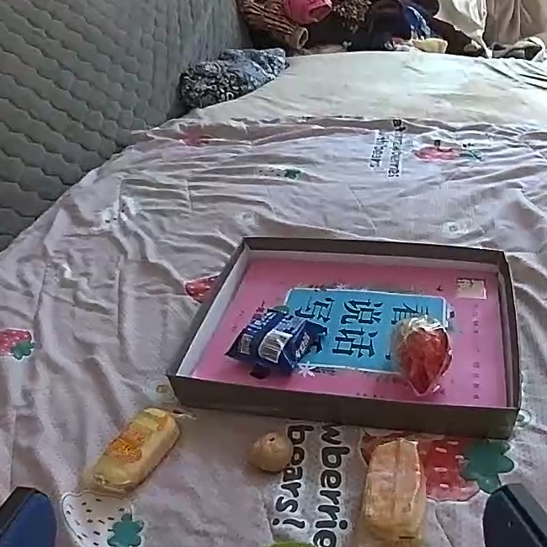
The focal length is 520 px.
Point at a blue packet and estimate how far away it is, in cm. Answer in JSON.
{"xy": [275, 339], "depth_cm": 47.3}
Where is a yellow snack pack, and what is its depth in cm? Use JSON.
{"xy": [144, 442], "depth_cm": 40.6}
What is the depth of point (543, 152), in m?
0.758
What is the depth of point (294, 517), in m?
0.361
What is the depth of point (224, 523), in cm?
36.6
